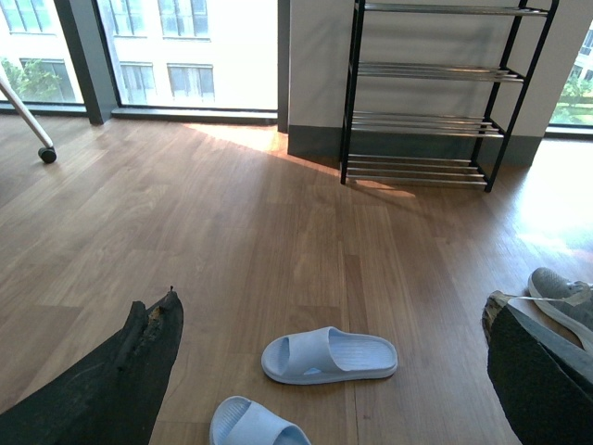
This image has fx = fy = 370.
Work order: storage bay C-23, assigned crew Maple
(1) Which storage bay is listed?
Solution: The storage bay listed is C-23.
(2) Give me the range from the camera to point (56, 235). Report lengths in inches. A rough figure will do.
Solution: Approximately 38 inches.
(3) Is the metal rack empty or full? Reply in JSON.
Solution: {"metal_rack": "empty"}
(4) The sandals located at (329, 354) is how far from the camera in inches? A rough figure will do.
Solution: That's 24 inches.
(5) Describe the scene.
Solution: A room with a wood-look floor has a pair of light slides in the foreground and a grey shoe at the right edge. A metal rack stands against the back wall between large windows, with a building visible outside. Dark gripper fingers show at the lower left and right.
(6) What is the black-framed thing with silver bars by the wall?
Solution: It is a metal rack with four shelves.
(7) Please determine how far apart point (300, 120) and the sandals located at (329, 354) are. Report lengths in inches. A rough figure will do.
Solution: ~37 inches
